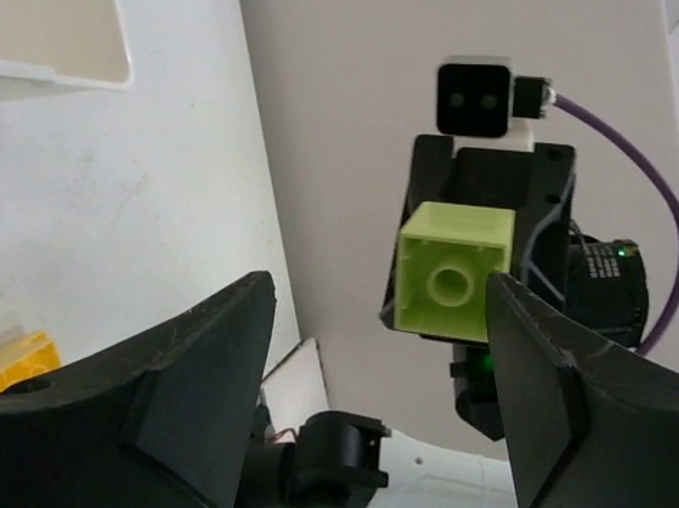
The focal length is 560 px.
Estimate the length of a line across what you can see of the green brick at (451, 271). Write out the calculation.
True span ≈ 4.5 cm
Edge pixels: (445, 338), (458, 204)
Apparent span = √((458 − 445)² + (338 − 204)²) = 135 px
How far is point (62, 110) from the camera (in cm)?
38.2
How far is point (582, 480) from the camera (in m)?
0.073
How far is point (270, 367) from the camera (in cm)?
65.6
